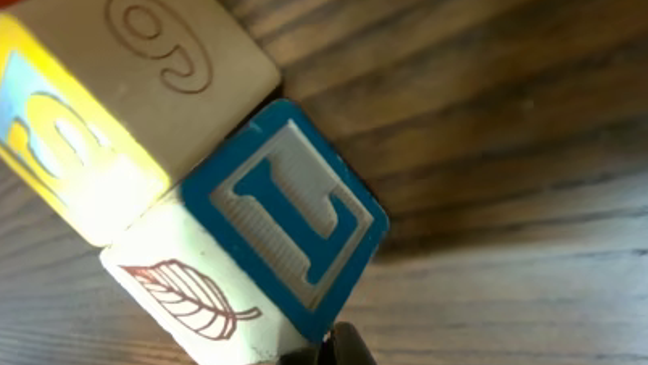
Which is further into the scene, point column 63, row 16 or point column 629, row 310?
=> Point column 629, row 310
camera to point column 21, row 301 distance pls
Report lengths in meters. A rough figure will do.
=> Approximately 0.21 meters
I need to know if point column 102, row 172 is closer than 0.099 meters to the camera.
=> Yes
